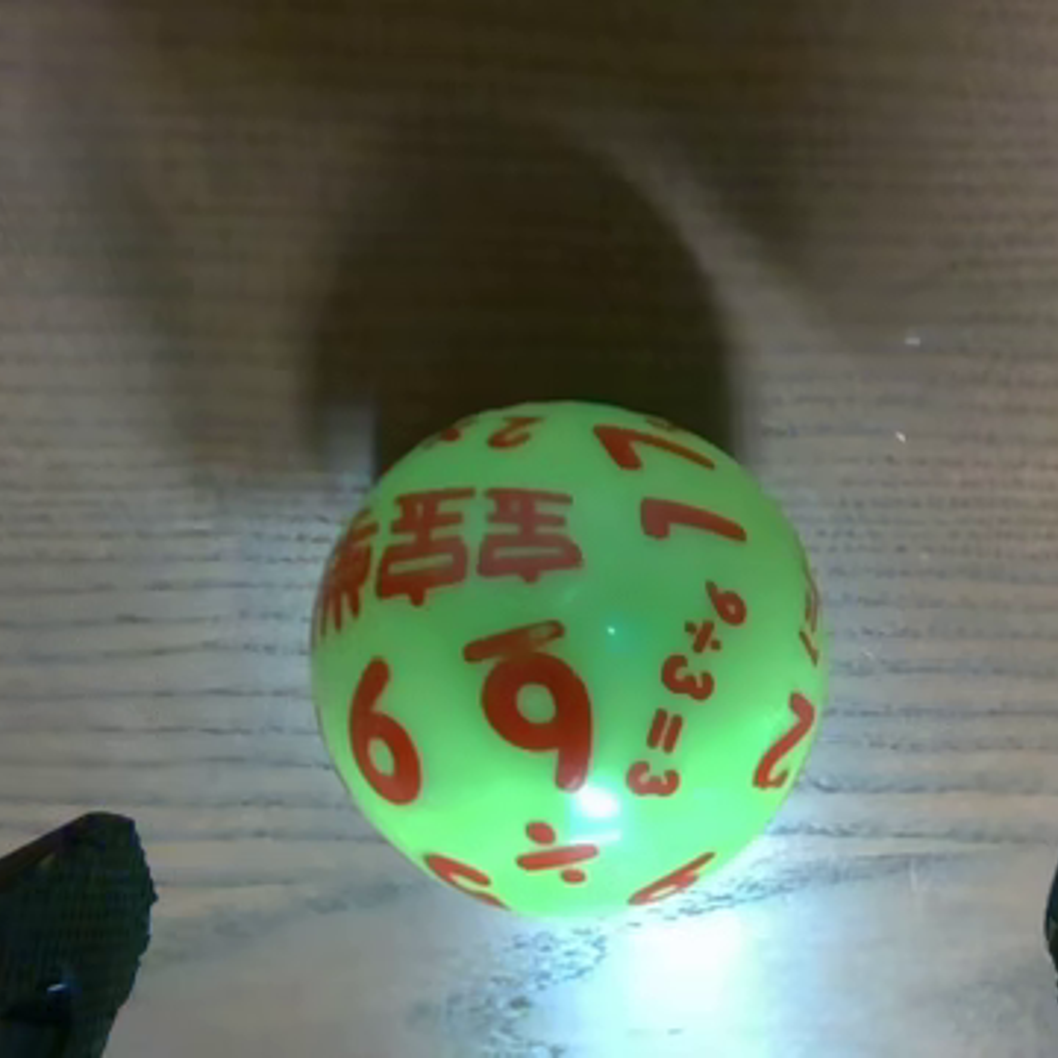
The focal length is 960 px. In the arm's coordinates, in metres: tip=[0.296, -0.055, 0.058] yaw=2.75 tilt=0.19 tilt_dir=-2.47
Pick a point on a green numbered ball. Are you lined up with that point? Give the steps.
Green numbered ball: pixel (574, 662)
Going straight down, the gripper lands at: (571, 838)
Error right in the picture ≈ 0.001 m
Error up in the picture ≈ 0.020 m
Picture right, in the arm's axes = (cos(yaw), sin(yaw)) = (cos(2.75), sin(2.75)) = (-0.924, 0.382)
Picture up, in the arm's axes = (-sin(yaw), cos(yaw)) = (-0.382, -0.924)
Move = error right * picture right + error up * picture up = 0.001 * (-0.924, 0.382) + 0.020 * (-0.382, -0.924) = (-0.009, -0.018) m
Goal = tip + move = (0.296, -0.055) + (-0.009, -0.018) = (0.287, -0.073) m
Distance to move = sqrt((-0.009)^2 + (-0.018)^2) = 0.02012 m
Lined up (within 0.02 m)? 0.02012 >= 0.02, so no
